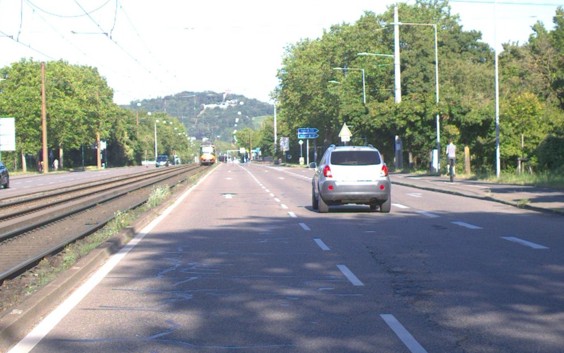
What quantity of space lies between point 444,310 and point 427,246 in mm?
9460

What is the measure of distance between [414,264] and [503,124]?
174ft

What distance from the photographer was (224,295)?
15.7 m

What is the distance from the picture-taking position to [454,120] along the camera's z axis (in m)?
73.0

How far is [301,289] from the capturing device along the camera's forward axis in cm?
1639

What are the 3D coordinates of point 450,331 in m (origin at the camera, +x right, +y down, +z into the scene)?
(1.48, 1.35, 12.62)

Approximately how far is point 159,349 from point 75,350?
26.3 inches

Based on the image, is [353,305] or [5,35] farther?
[5,35]

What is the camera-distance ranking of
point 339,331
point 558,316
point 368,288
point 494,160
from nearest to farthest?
1. point 339,331
2. point 558,316
3. point 368,288
4. point 494,160

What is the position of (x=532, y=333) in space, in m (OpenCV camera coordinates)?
(2.17, 1.35, 12.46)

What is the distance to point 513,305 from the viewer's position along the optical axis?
14.6 metres

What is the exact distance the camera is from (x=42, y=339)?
471 inches

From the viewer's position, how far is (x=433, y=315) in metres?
13.9

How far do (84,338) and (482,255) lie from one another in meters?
10.4

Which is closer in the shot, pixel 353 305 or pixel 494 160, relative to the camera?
pixel 353 305

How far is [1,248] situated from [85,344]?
1430cm

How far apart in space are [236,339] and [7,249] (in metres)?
14.3

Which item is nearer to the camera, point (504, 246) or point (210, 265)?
point (210, 265)

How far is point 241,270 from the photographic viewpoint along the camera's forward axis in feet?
62.4

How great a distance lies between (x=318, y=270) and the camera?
1901 cm

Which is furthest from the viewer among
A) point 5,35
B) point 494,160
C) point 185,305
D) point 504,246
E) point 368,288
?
point 494,160

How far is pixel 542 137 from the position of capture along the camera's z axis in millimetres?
72796

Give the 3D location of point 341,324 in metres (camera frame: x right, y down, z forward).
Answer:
(0.55, 1.35, 13.17)
